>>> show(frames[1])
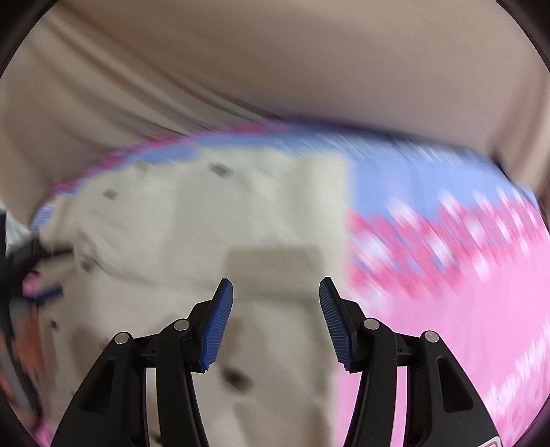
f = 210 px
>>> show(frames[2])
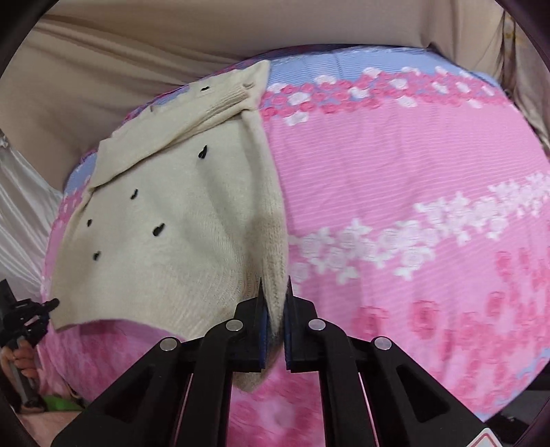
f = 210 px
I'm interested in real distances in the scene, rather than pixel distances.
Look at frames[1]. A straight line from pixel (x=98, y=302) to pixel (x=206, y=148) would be 25.2 cm long.
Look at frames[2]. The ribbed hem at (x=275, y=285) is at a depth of 10.1 cm.
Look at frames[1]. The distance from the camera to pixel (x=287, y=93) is 28.5 cm.
